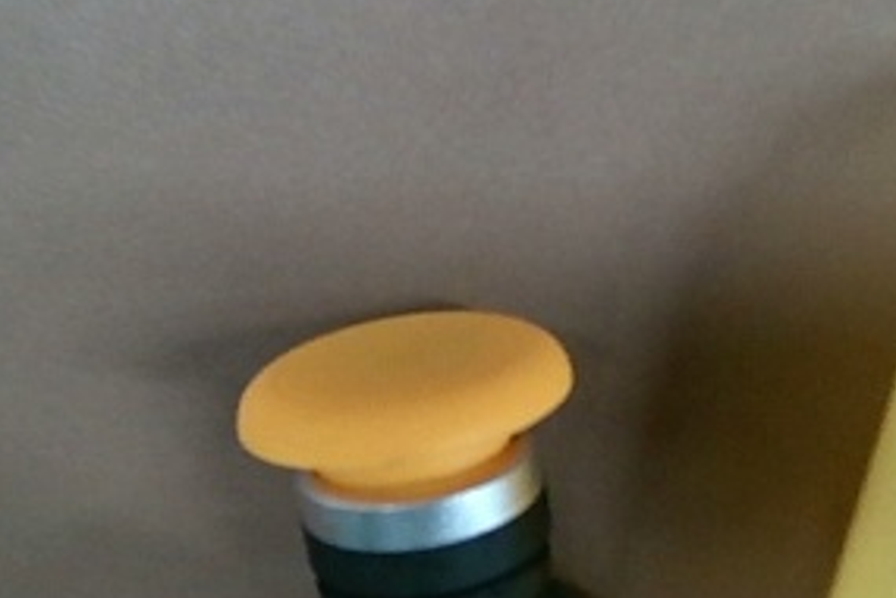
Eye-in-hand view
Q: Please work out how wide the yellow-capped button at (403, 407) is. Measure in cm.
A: Roughly 3.7 centimetres
